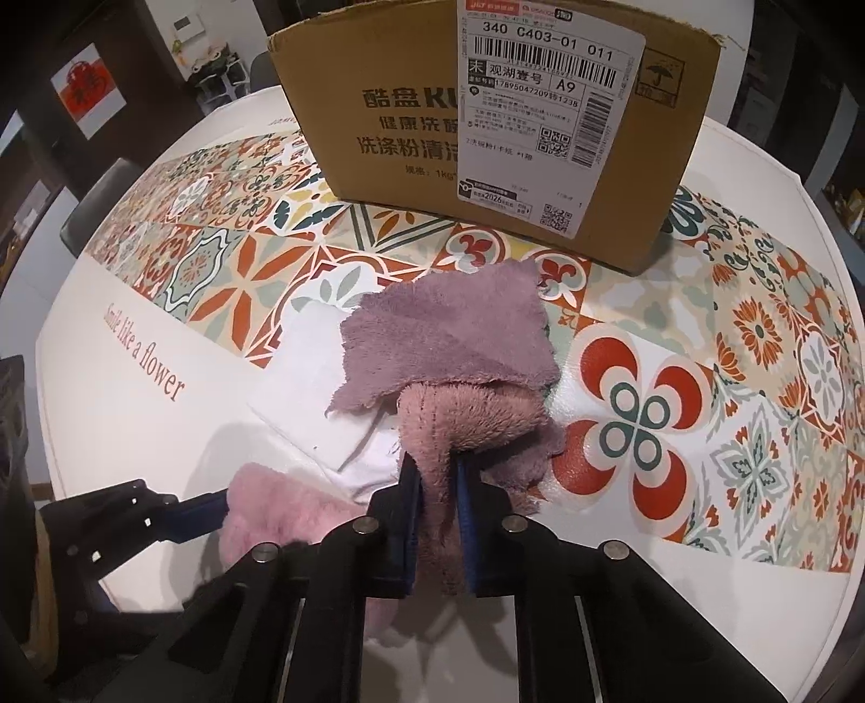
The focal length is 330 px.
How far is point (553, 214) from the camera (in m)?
0.160
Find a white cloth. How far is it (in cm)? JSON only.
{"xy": [356, 448], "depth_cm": 15.6}
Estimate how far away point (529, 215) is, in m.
0.170
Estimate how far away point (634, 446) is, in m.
0.138
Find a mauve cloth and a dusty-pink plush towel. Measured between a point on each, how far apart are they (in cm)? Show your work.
Mauve cloth: at (452, 325), depth ≈ 15.5 cm
Dusty-pink plush towel: at (271, 506), depth ≈ 11.4 cm
Difference in the image plane ≈ 10.5 cm
Depth difference = 15.5 − 11.4 = 4.1 cm
Total distance = √(difference in the image plane² + depth difference²) = √(10.5² + 4.1²) = 11.3 cm
